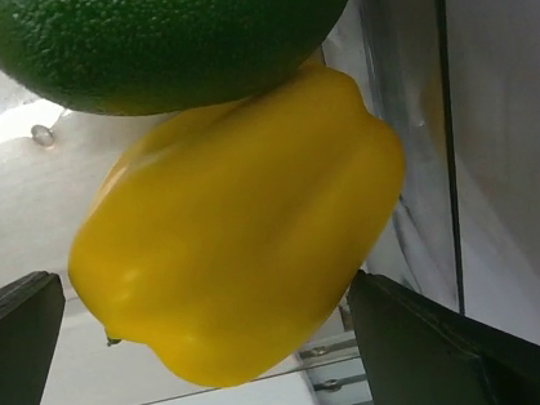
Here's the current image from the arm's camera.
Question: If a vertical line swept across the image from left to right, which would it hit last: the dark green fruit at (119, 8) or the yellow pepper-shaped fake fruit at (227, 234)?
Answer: the yellow pepper-shaped fake fruit

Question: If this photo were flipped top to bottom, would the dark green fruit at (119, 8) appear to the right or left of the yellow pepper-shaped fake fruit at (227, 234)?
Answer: left

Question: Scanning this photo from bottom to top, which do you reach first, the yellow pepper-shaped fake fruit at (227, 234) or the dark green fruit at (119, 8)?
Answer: the yellow pepper-shaped fake fruit

